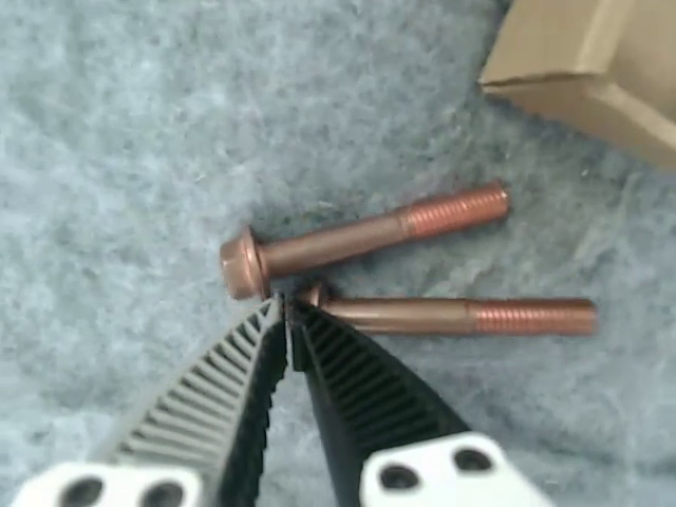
In this picture, how far from the camera is the box wall at column 592, row 62?
~7.7 cm
Compare the depth of the point at column 47, row 174 and the point at column 491, row 490; which is closer to the camera?
the point at column 491, row 490
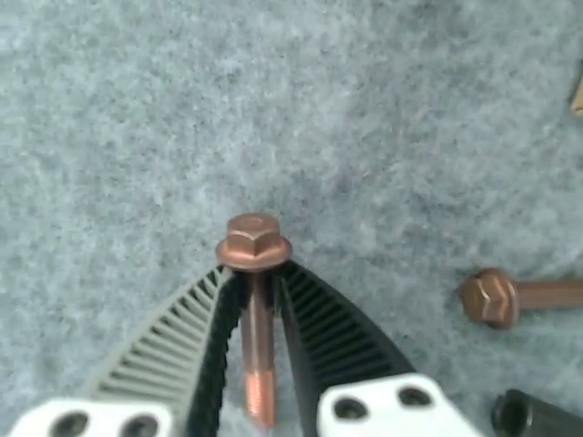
In this picture, how far from the camera is the point at column 4, row 296?
~13.8 cm
Compare the depth of the copper-coloured hex-head metal bolt at column 254, row 244 and the point at column 306, row 131; which is closer to the camera?
the copper-coloured hex-head metal bolt at column 254, row 244
